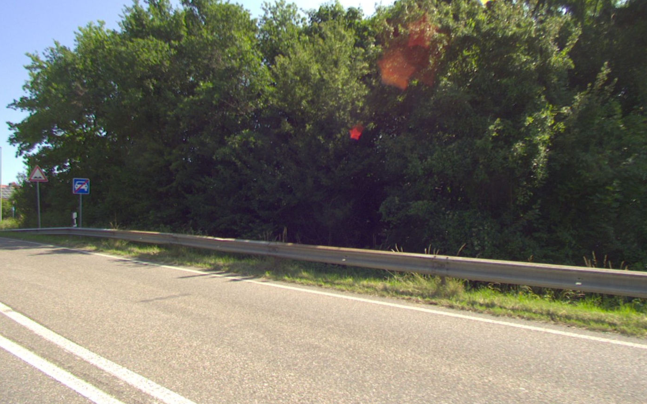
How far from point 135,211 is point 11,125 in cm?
1359

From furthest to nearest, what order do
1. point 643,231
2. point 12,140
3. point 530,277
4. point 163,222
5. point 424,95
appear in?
point 12,140
point 163,222
point 424,95
point 643,231
point 530,277

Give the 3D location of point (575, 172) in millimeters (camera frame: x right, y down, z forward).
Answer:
(6980, -809, 13223)

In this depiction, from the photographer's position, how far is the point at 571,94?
13556 mm

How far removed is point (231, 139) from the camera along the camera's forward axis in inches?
683

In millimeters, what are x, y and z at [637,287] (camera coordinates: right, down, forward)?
(3915, 1035, 5987)

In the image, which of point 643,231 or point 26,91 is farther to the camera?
point 26,91

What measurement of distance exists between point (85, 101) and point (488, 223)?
2253 centimetres

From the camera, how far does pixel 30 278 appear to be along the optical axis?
30.4 ft

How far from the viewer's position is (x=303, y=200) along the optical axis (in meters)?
15.5

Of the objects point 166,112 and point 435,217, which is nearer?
point 435,217

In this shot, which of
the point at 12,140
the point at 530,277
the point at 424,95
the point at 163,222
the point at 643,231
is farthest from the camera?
the point at 12,140

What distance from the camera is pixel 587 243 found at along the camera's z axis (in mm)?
12637

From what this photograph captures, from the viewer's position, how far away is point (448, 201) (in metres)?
12.7

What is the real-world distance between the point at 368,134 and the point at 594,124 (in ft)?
22.5

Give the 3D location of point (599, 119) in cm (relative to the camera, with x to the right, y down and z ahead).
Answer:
(761, -221, 1315)

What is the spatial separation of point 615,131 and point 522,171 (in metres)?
4.51

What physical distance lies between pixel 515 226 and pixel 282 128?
8442mm

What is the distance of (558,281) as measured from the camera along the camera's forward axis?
649cm

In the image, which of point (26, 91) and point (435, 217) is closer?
point (435, 217)

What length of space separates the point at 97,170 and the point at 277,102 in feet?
61.1

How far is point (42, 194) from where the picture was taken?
34.0m

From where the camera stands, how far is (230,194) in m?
18.1
